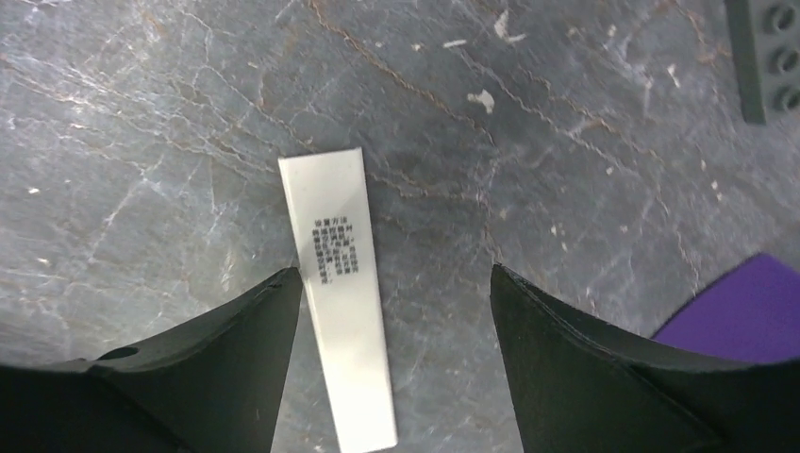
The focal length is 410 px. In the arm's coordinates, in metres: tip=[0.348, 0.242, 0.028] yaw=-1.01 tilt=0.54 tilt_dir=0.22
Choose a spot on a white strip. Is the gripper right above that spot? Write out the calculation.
White strip: at (324, 176)
Where the gripper would land: (386, 254)
Gap right in the image ≈ -0.022 m
Gap up in the image ≈ 0.034 m
Image right, in the arm's axes = (cos(yaw), sin(yaw)) = (cos(-1.01), sin(-1.01)) = (0.532, -0.847)
Image up, in the arm's axes = (-sin(yaw), cos(yaw)) = (0.847, 0.532)
Move = gap right · image right + gap up · image up = -0.022 · (0.532, -0.847) + 0.034 · (0.847, 0.532) = (0.017, 0.037) m
Target = tip + move = (0.348, 0.242) + (0.017, 0.037) = (0.365, 0.279) m
Length of the move = √(0.017² + 0.037²) = 0.041 m
Lined up (within 0.02 m)? 0.041 ≥ 0.02, so no
